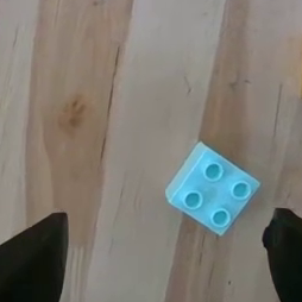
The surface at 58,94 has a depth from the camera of 188 millimetres.
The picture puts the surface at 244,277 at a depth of 215 millimetres.
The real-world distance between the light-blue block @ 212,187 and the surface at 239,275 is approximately 65 millimetres.
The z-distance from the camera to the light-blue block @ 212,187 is 181 millimetres.
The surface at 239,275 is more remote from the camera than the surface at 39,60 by 30 millimetres.
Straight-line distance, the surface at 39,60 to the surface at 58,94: 19 millimetres.
